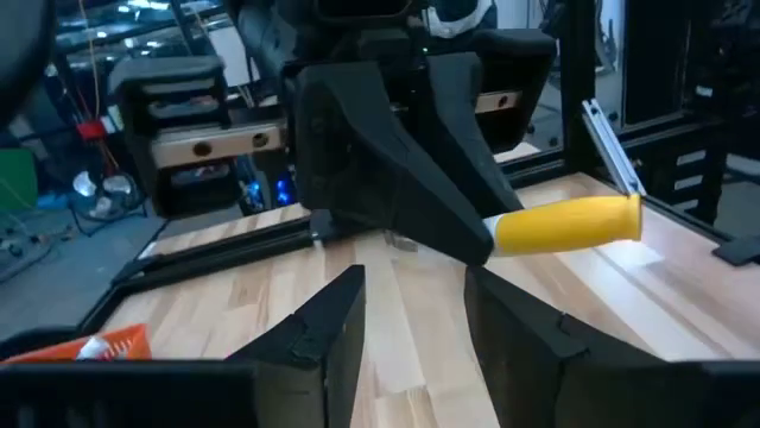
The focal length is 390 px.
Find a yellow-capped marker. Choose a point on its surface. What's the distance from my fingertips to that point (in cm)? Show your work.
Where the fingertips would meet: at (418, 284), depth: about 11.0 cm
Yellow-capped marker: at (571, 225), depth: about 8.6 cm
Ahead = object depth - fingertip depth = 8.6 - 11.0 = -2.4 cm
Right of the fingertips: about 3.2 cm
Down from the fingertips: about -1.7 cm
Straight-line distance = sqrt(ahead^2 + right^2 + down^2) = sqrt((-2.4)^2 + 3.2^2 + (-1.7)^2) = 4.3 cm
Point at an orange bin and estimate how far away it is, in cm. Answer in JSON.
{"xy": [127, 339], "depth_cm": 38.8}
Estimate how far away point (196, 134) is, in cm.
13.5
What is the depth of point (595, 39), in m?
0.50
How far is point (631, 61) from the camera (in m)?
2.52
